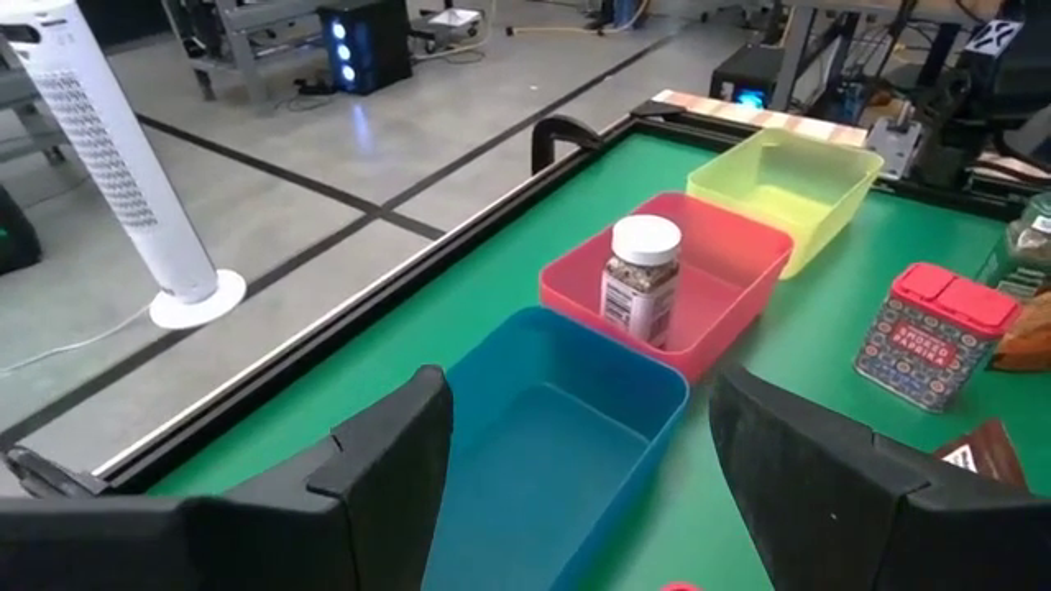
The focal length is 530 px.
**Which side of centre, left or right, is the only one the part of the translucent yellow plastic tray near (790, 179) is absent from? Format: JSON**
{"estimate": "left"}

**Would rotating the camera to the right push the pink tray near (734, 248) further from the centre of view? Format: JSON**
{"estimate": "no"}

